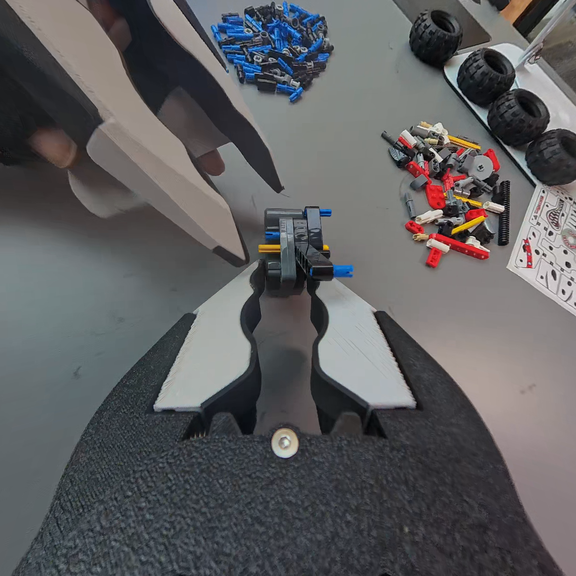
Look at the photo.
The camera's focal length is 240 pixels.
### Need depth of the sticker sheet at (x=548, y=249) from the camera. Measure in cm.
23.1 cm

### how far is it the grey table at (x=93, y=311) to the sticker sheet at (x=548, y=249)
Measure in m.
0.377 m

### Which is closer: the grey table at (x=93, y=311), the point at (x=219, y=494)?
the point at (x=219, y=494)

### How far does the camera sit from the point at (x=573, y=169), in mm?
230 mm

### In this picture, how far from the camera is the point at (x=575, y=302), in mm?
220 mm

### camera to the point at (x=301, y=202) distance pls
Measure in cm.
19.0 cm

